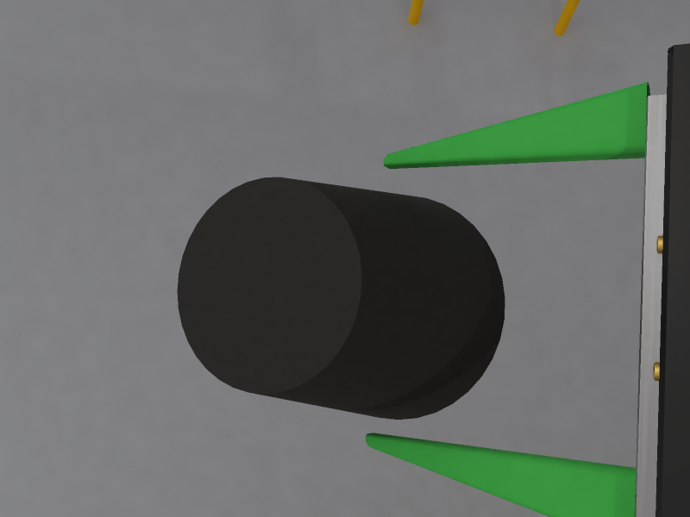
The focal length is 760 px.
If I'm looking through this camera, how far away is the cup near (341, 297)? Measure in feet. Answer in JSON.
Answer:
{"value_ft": 0.7}
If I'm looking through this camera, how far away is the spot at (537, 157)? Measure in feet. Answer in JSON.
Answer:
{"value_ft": 0.8}
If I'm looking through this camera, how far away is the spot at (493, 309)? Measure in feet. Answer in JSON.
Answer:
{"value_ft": 0.9}
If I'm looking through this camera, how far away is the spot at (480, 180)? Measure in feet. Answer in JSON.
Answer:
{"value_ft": 5.6}
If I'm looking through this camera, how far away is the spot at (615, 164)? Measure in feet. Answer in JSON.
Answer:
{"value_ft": 5.8}
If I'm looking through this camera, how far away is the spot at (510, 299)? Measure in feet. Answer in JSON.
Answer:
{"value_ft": 5.1}
